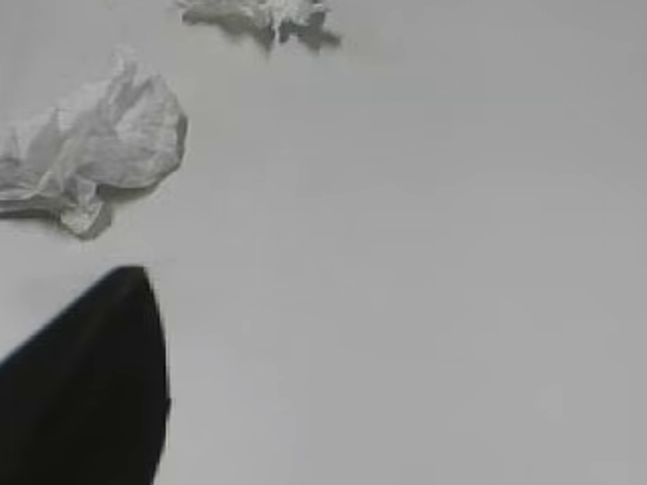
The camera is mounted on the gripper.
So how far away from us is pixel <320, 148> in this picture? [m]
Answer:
The depth is 0.386 m.
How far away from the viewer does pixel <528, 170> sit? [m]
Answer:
Estimated at 0.378 m.
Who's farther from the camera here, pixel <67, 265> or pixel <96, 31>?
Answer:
The more distant is pixel <96, 31>.
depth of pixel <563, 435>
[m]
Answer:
About 0.323 m from the camera.
